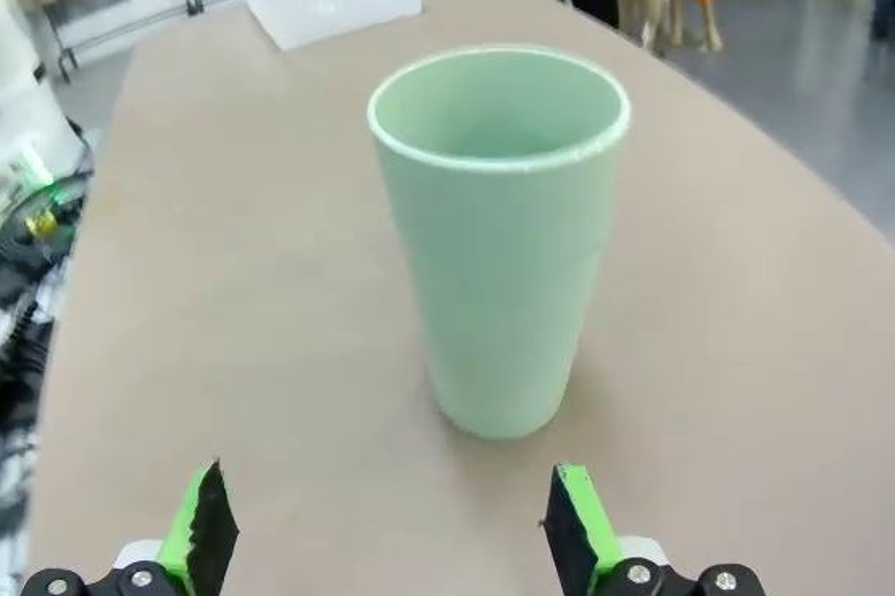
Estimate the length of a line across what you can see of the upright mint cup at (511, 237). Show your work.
Physical size ≈ 7.1 cm
Opposite edges: (410, 263), (612, 213)
Size in the image = √((612 - 410)² + (263 - 213)²) = 208 px
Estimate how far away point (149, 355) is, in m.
0.34
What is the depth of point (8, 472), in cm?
46.1
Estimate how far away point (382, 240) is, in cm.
38.6
